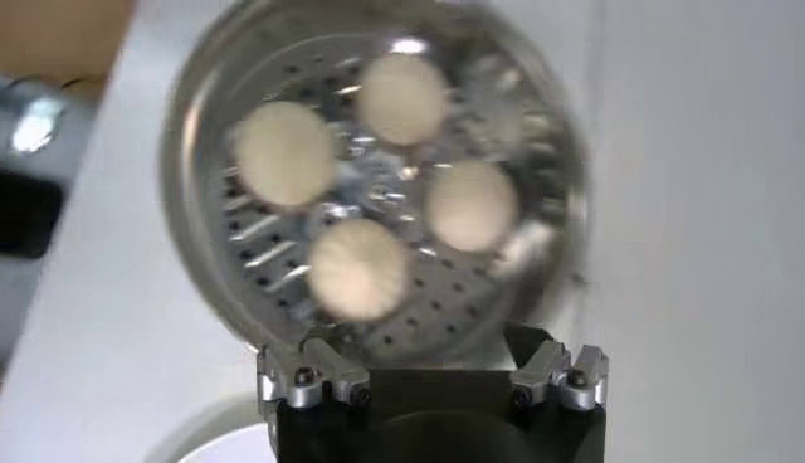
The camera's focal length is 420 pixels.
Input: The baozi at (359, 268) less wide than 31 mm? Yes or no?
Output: No.
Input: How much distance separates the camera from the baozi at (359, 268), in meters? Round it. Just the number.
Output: 0.31
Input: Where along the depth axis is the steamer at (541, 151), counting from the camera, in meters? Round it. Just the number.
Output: 0.34
